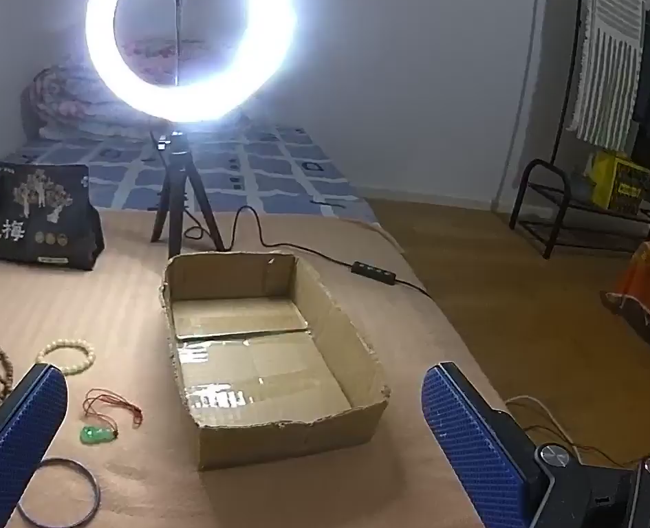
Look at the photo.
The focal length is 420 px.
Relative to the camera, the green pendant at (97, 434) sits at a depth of 12.1 in.
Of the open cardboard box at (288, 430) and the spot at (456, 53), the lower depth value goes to the open cardboard box at (288, 430).
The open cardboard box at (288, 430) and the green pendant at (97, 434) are 6.6 in apart.
